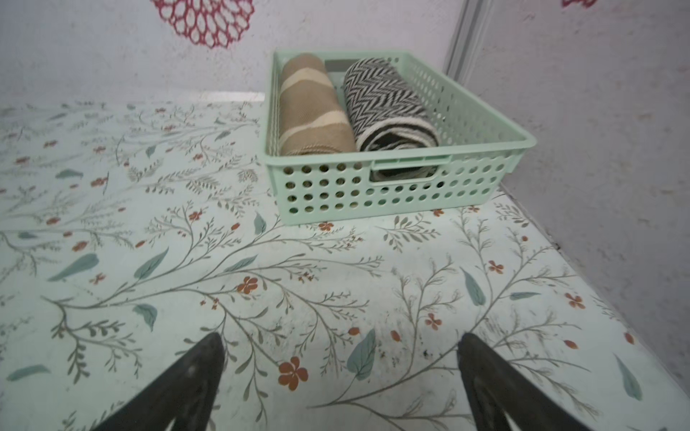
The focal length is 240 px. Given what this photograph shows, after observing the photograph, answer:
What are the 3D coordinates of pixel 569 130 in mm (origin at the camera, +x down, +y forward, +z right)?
(-92, 293, 277)

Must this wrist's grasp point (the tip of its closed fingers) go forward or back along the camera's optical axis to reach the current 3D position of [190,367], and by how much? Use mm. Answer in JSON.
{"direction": "back", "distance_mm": 20}

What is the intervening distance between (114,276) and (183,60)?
41.0 centimetres

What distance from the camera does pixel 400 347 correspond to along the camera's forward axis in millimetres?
174

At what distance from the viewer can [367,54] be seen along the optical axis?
1.464 ft

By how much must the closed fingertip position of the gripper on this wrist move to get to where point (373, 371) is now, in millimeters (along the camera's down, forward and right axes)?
(50, 69, 21)

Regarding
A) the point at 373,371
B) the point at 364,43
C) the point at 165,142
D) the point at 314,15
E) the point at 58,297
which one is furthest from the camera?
the point at 364,43

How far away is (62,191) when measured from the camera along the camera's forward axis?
0.903 feet

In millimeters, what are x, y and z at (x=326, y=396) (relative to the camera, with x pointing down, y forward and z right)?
(109, 153, -10)

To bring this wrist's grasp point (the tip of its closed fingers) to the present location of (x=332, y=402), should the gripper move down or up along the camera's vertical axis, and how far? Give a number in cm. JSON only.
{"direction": "down", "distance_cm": 6.1}

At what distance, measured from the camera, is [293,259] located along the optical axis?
22.3 cm

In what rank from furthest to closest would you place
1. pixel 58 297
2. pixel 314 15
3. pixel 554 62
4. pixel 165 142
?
pixel 314 15 → pixel 165 142 → pixel 554 62 → pixel 58 297

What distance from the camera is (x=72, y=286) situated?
0.646ft

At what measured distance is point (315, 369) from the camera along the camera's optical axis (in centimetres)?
16.3

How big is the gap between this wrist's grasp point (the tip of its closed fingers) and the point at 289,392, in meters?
0.09

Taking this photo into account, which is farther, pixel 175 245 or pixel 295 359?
pixel 175 245

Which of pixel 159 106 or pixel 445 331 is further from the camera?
pixel 159 106

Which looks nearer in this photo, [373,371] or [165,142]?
[373,371]

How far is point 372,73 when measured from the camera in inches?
14.34

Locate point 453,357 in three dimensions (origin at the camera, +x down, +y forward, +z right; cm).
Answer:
(9.6, 17.1, 7.9)

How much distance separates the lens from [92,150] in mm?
336

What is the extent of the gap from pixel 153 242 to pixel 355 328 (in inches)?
8.06

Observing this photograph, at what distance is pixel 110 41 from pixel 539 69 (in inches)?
26.98

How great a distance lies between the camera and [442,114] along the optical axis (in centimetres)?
35.6

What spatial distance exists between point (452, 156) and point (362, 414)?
0.651ft

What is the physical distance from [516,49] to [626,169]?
0.751 feet

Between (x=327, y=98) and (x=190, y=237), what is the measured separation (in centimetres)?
22.0
